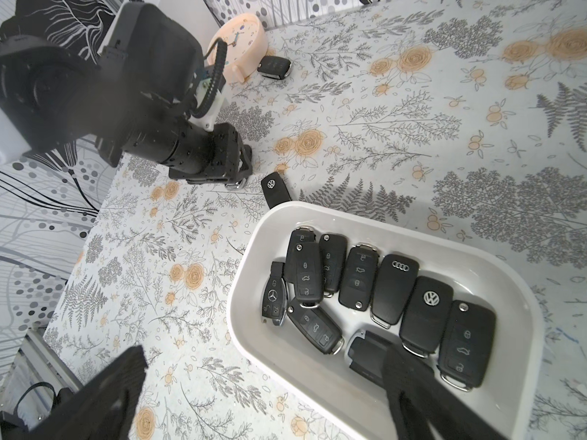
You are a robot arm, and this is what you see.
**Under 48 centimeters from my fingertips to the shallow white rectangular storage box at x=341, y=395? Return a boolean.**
True

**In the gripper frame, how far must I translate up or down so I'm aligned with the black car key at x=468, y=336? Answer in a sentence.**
In gripper coordinates, the vertical correction needed to align with the black car key at x=468, y=336 is 0.093 meters down.

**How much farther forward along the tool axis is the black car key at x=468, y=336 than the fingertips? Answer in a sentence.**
The black car key at x=468, y=336 lies ahead of the gripper tips, along the gripper axis, by 0.089 meters.

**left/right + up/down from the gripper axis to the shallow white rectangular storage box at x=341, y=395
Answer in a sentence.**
In the gripper frame, pointing the fingers straight at the shallow white rectangular storage box at x=341, y=395 calls for a shift of 0.077 meters right and 0.165 meters down.

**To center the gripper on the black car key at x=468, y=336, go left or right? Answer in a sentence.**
The side of the gripper that the black car key at x=468, y=336 is on is the right.

